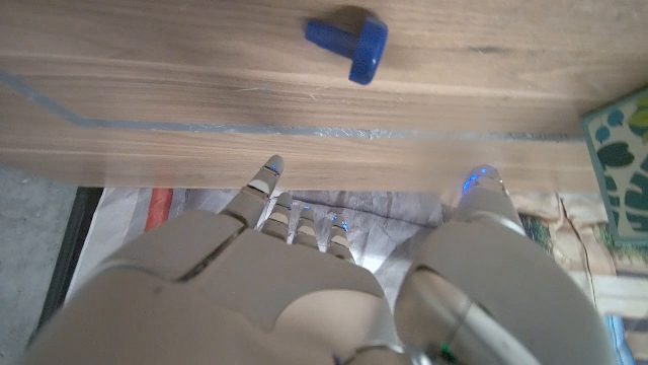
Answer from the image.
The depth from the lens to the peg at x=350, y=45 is 14.4 cm.
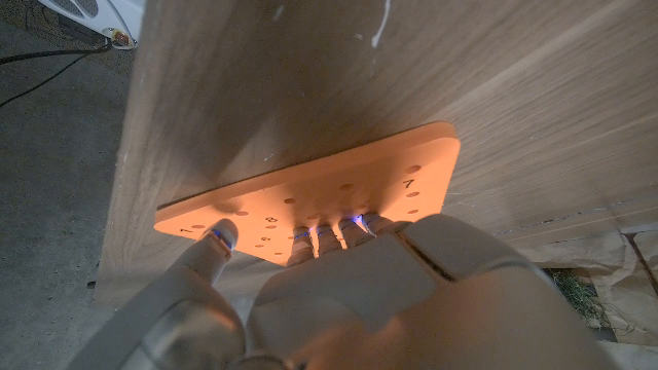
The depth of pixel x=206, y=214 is 11.8 cm.
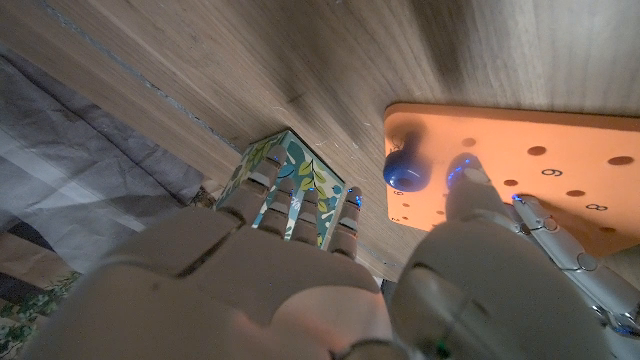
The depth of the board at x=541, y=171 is 16.1 cm.
